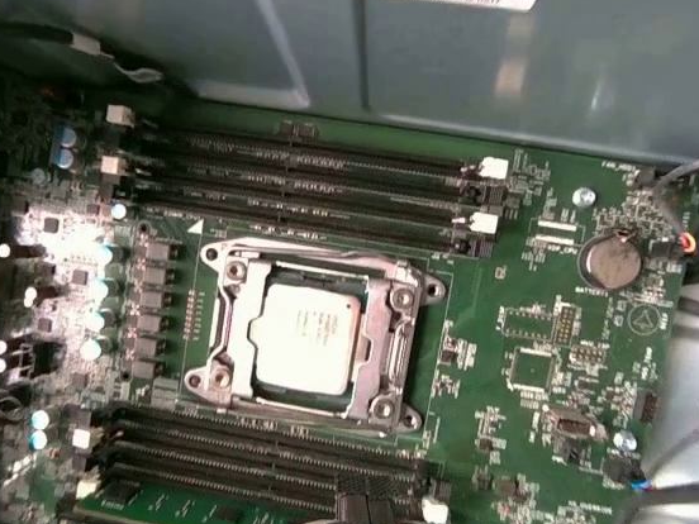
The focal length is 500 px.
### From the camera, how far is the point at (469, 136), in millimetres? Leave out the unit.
205

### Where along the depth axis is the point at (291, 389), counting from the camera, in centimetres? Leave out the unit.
20.8

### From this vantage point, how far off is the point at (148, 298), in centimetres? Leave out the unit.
20.7

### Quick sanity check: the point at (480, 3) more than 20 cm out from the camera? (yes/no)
no

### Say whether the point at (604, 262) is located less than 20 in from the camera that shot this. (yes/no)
yes

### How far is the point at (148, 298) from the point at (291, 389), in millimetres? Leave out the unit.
72

